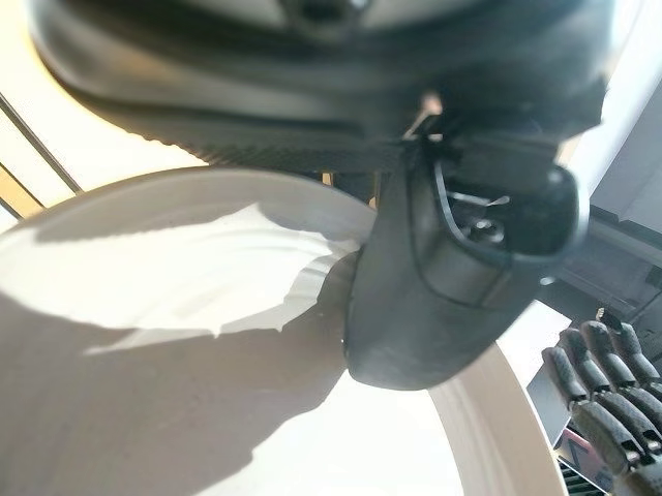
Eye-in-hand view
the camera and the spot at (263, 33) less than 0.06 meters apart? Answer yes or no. No
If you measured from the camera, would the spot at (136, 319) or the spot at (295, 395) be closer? The spot at (136, 319)
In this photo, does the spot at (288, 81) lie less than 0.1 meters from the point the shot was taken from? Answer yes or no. Yes
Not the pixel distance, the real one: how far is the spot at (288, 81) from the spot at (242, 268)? 0.055 meters
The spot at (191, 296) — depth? 0.092 meters
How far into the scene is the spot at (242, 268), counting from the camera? 0.099 meters
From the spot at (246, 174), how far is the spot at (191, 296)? 0.039 meters
